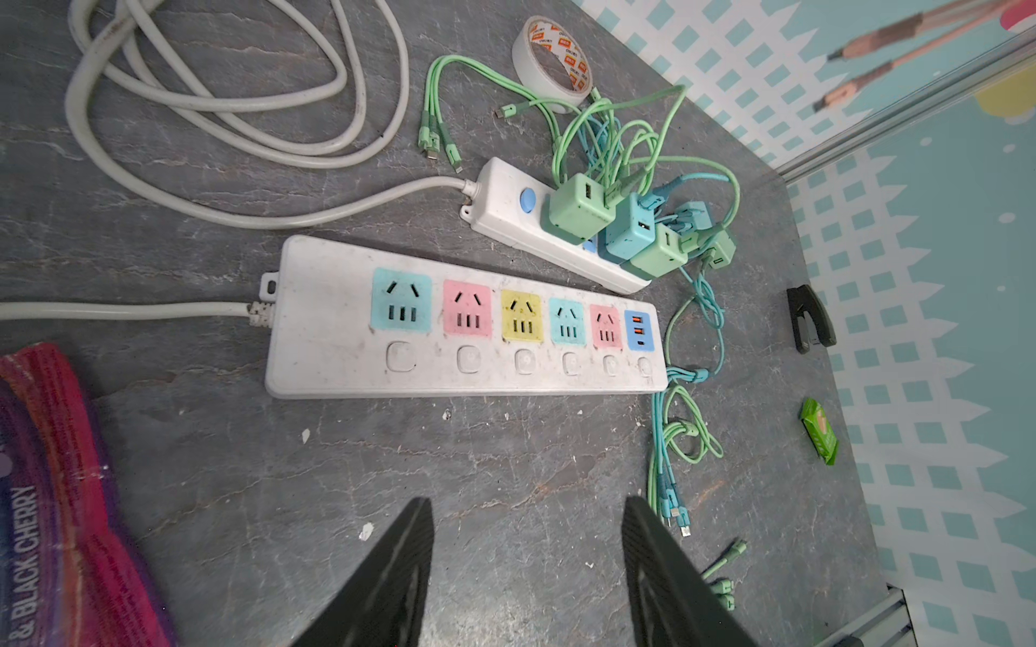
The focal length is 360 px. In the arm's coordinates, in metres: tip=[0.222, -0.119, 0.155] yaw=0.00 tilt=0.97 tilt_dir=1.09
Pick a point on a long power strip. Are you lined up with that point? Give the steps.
Long power strip: pixel (325, 314)
Where the gripper would land if it went straight down: (384, 485)
Error right in the picture ≈ -0.047 m
Error up in the picture ≈ 0.080 m
Picture right, in the arm's axes = (cos(yaw), sin(yaw)) = (cos(0.00), sin(0.00)) = (1.000, 0.000)
Picture up, in the arm's axes = (-sin(yaw), cos(yaw)) = (0.000, 1.000)
Move = error right × picture right + error up × picture up = -0.047 × (1.000, 0.000) + 0.080 × (0.000, 1.000) = (-0.047, 0.080) m
Goal = tip + move = (0.222, -0.119) + (-0.047, 0.080) = (0.175, -0.039) m
Length of the move = √((-0.047)² + 0.080²) = 0.093 m
Lined up (within 0.02 m)? 0.093 ≥ 0.02, so no
